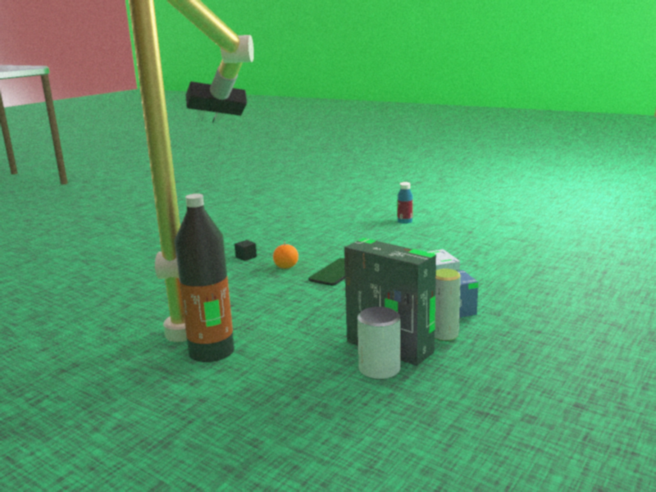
Q: Distance of the cube near (245, 250) from the lens?
A: Roughly 168 cm
Q: How far off is the can near (447, 304) from whoever took this picture?
A: Roughly 121 cm
Q: What is the depth value of the bottle near (404, 204)?
A: Roughly 191 cm
Q: Depth to pixel (160, 191), please.
A: Roughly 118 cm
Q: I need the depth offset of pixel (67, 307) relative to pixel (412, 362), please.
A: Roughly 30 cm
Q: Depth estimate for pixel (453, 330), please.
A: Roughly 123 cm
